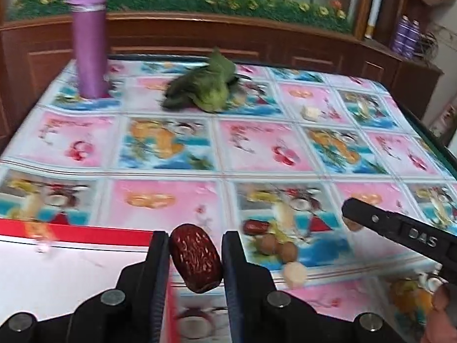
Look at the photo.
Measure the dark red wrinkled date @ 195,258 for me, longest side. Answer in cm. About 2.8 cm.
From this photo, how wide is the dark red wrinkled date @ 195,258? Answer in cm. About 1.7 cm.
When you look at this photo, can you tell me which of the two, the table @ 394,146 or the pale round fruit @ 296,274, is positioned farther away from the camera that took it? The table.
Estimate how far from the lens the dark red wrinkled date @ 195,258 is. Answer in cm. About 11.1 cm.
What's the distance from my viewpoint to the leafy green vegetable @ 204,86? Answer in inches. About 18.5 in.
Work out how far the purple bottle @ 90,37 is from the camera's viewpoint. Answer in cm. About 45.8 cm.
